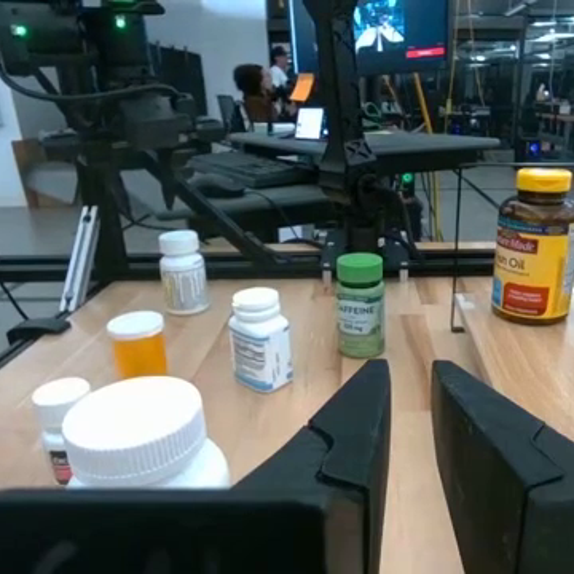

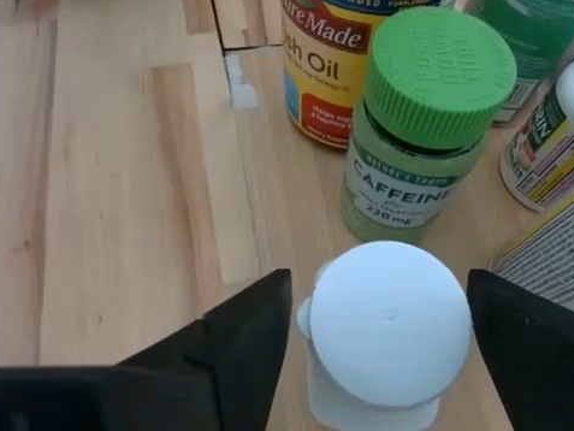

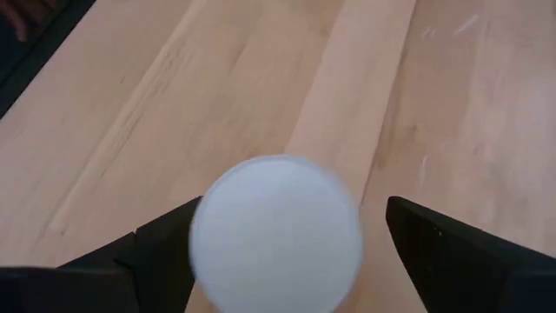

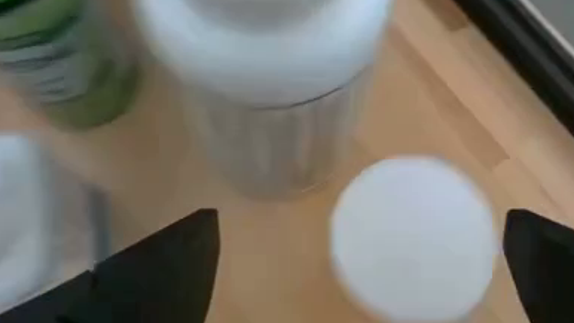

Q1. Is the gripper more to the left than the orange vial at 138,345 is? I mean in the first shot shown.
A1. No

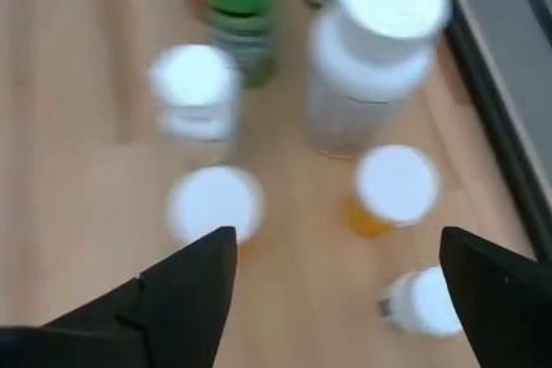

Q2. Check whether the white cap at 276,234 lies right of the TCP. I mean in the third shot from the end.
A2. No

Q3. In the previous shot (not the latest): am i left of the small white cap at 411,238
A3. Yes

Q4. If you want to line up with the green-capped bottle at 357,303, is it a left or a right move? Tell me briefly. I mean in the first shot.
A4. The green-capped bottle at 357,303 lies to the gripper's left.

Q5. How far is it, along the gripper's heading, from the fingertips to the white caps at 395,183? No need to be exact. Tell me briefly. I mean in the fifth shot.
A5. The approach-axis offset between the TCP and the white caps at 395,183 is 4 inches.

